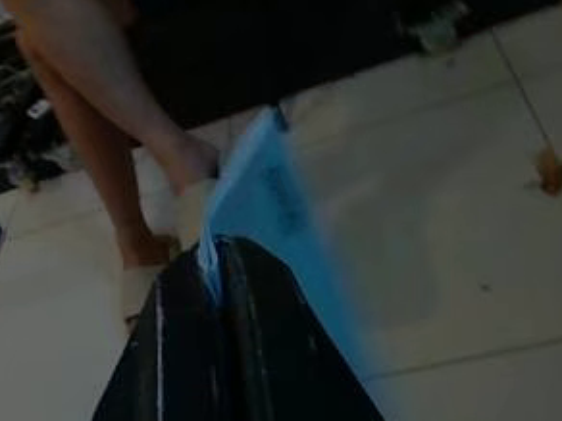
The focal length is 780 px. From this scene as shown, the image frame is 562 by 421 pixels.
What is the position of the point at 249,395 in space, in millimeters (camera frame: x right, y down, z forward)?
(-3, 17, 76)

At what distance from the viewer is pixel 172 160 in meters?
1.124

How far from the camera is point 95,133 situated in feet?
4.001

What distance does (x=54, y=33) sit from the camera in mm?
1097

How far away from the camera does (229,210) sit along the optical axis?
13.1 centimetres

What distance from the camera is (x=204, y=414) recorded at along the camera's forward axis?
74 mm

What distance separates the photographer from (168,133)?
44.17 inches

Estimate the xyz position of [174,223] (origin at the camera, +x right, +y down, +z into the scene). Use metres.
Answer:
(-0.196, 0.023, 1.412)

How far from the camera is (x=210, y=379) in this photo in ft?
0.256

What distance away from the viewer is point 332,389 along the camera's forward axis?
8.1 centimetres

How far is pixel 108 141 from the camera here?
1235 millimetres

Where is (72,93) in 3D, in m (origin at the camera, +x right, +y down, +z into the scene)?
(-0.325, -0.184, 1.177)
